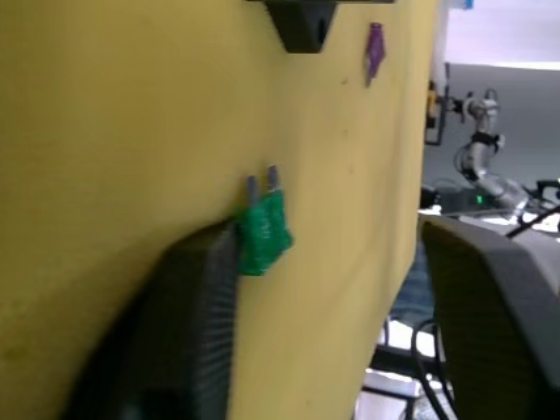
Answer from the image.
**Question:** Between the spot at column 262, row 182 and the spot at column 178, row 192, which is at greater depth?
**Answer:** I think the spot at column 262, row 182.

**Question:** How far does the spot at column 174, row 38 lie from the point of view of this shot?
**Answer:** I'd say 0.070 metres.

**Question:** Judging from the image, how far is the spot at column 224, row 29 from the spot at column 490, row 272?
**Answer:** Straight line: 0.055 metres.

**Question:** So how far away from us is the spot at column 89, row 110 in this picture?
**Answer:** The spot at column 89, row 110 sits about 0.057 metres away.

**Question:** In this picture, how far from the camera is the spot at column 236, row 179?
**Answer:** I'd say 0.097 metres.

**Question:** Judge whether the spot at column 490, row 272 lies more than 0.04 metres away from the camera. Yes or no?
**Answer:** Yes

**Question:** Estimate the distance from the camera to the spot at column 224, row 29.
**Answer:** Estimated at 0.082 metres.

